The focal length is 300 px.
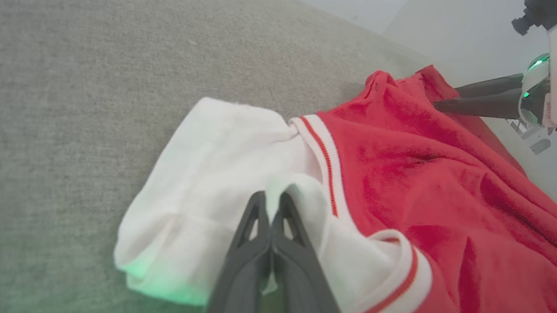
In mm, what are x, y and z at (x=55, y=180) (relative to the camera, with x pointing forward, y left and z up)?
(92, 69, -7)

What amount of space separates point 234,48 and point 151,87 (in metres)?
0.066

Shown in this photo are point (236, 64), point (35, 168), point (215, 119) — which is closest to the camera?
point (35, 168)

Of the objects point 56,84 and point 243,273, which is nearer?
point 243,273

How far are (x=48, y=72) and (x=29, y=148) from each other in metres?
0.036

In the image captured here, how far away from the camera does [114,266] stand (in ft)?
0.290

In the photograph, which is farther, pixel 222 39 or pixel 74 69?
pixel 222 39

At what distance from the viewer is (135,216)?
0.094m

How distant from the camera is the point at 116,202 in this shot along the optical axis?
0.320 ft

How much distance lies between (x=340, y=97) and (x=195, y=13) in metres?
0.109

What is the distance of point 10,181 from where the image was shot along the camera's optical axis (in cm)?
8.7

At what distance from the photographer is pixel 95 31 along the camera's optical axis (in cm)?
13.6

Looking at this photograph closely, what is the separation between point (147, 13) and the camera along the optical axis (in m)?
0.162

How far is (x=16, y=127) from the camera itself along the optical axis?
9.5cm

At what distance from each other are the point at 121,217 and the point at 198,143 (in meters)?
0.038

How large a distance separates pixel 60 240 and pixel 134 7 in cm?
13.0

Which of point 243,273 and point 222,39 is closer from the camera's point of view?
point 243,273

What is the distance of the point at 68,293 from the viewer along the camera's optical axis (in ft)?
0.262

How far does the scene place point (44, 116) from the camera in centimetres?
10.2

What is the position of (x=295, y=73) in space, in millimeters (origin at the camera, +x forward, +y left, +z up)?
(197, -11, 55)

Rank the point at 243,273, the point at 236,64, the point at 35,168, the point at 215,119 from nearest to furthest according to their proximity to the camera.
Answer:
the point at 243,273, the point at 35,168, the point at 215,119, the point at 236,64

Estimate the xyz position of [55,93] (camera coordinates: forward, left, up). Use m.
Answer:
(0.108, 0.082, 0.023)

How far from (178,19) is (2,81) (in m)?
0.097
